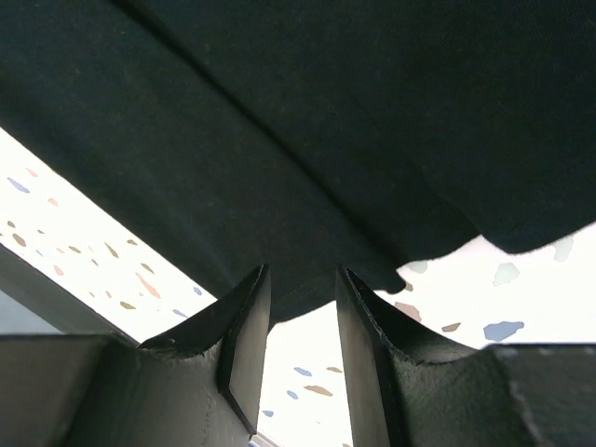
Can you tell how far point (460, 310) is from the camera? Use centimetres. about 17.7cm
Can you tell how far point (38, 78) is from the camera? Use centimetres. about 18.1cm
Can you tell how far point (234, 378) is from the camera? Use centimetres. about 7.5cm
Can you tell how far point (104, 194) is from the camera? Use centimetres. about 21.8cm
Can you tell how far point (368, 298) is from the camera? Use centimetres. about 10.5cm
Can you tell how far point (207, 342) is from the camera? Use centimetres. about 7.3cm
